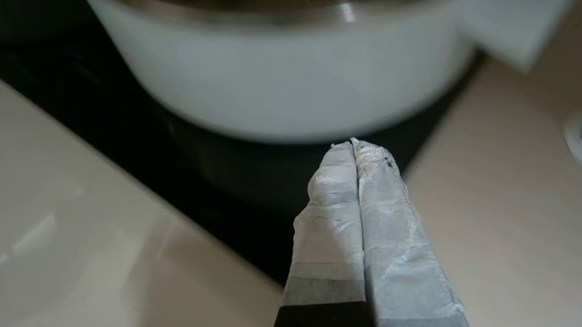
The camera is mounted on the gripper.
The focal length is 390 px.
> Please tell me the depth of point column 554, row 133 as seen from the camera.
[A] 13.4 cm
[B] 27.3 cm
[B] 27.3 cm
> Range to point column 207, row 88?
[A] 24.2 cm
[B] 41.1 cm
[A] 24.2 cm
> In terms of distance from the camera, does point column 543, row 62 exceed point column 496, row 233?
[A] Yes
[B] No
[A] Yes
> Distance from camera to point column 21, row 176: does it exceed 20 cm?
[A] No
[B] Yes
[B] Yes
> Please tell me the depth of point column 34, row 14 as seen from the camera.
[A] 12.0 cm
[B] 41.2 cm
[C] 22.2 cm
[D] 6.5 cm
[B] 41.2 cm
